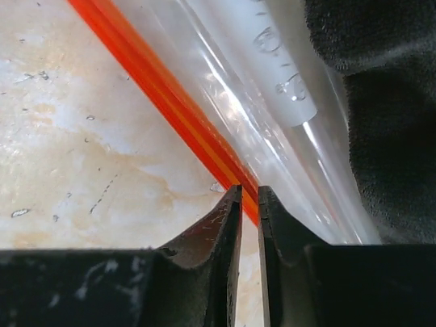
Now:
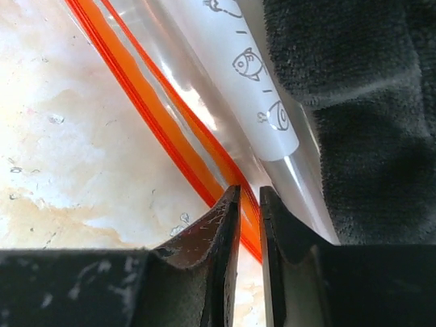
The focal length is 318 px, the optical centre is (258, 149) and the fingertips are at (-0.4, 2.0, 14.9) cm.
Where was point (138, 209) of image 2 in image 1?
[185, 161]
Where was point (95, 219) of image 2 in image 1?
[149, 167]
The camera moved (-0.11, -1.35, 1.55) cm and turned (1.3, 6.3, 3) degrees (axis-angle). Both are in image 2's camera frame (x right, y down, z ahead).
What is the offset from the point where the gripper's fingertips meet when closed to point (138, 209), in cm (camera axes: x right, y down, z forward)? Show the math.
In image 1: (185, 161)
Lens distortion: small
Corrected for the turn = (185, 161) rotated by (-1.3, -6.3, -3) degrees = (148, 174)
Disparity in y = 174 - 209 = -35 px
Pixels from centre = 174 - 149 = 25 px
Depth = (focal length · move down - pixels from centre · move ahead) / disparity = (318 · (-1.35) - 25 · 1.55) / (-35) = (-429.3 - 38.75) / (-35) = -468.05 / (-35) = 13.4 cm
Right of the camera = (x - centre x) · depth / focal length = (138 - 258) · 13.4 / 318 = -5.1 cm
Down from the camera = (y - centre y) · depth / focal length = (209 - 149) · 13.4 / 318 = 2.5 cm
Offset = (right, down, depth) - fingertips = (-5.1, 2.5, 13.4) - (-0.4, 2.0, 14.9) = (-4.7, 0.5, -1.5) cm
Would closing now pinch that exact spot? maybe
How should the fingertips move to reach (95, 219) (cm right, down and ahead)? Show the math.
In image 1: (149, 167)
Lens distortion: small
Corrected for the turn = (149, 167) rotated by (-1.3, -6.3, -3) degrees = (109, 182)
Disparity in y = 182 - 219 = -37 px
Pixels from centre = 182 - 149 = 33 px
Depth = (focal length · move down - pixels from centre · move ahead) / disparity = (318 · (-1.35) - 33 · 1.55) / (-37) = (-429.3 - 51.15) / (-37) = -480.45 / (-37) = 13.0 cm
Right of the camera = (x - centre x) · depth / focal length = (95 - 258) · 13.0 / 318 = -6.7 cm
Down from the camera = (y - centre y) · depth / focal length = (219 - 149) · 13.0 / 318 = 2.9 cm
Offset = (right, down, depth) - fingertips = (-6.7, 2.9, 13.0) - (-0.4, 2.0, 14.9) = (-6.3, 0.9, -1.9) cm
Would closing now pinch that exact spot? no
